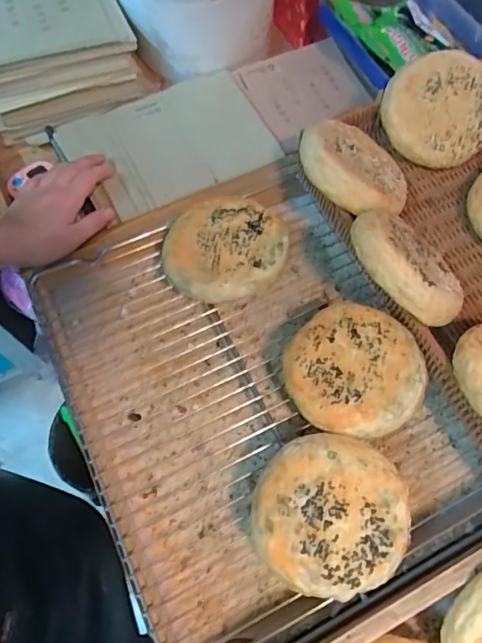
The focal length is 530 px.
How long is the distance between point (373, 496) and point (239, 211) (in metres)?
0.292

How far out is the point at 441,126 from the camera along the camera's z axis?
1.732ft

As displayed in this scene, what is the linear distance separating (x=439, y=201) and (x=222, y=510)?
0.377 m

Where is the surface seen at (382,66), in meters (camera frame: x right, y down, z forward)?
(0.177, -0.315, 0.643)

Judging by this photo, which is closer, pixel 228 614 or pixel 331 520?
pixel 331 520

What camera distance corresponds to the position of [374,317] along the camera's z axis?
0.457 meters

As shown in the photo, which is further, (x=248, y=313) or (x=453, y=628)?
(x=248, y=313)

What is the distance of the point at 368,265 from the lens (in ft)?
1.349

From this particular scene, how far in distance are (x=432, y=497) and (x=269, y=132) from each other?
1.509 feet

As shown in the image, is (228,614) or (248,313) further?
(248,313)

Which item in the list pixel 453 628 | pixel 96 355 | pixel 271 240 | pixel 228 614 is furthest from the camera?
pixel 96 355

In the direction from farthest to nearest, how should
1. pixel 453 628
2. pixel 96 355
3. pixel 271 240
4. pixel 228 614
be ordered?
pixel 96 355 → pixel 271 240 → pixel 228 614 → pixel 453 628

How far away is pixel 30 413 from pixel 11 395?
0.066 m

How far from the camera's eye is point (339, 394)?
1.386ft

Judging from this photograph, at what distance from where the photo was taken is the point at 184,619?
43.5 cm

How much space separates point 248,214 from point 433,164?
209 millimetres

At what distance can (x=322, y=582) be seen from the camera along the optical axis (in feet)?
1.193

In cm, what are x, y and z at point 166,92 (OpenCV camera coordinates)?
(-9.6, -30.1, 71.1)

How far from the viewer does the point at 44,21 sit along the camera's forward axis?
2.217ft

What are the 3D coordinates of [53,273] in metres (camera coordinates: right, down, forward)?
(-0.190, -0.049, 0.562)

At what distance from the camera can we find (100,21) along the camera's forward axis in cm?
66.6

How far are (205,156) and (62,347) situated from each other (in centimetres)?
31.4

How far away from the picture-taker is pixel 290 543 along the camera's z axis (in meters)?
0.374
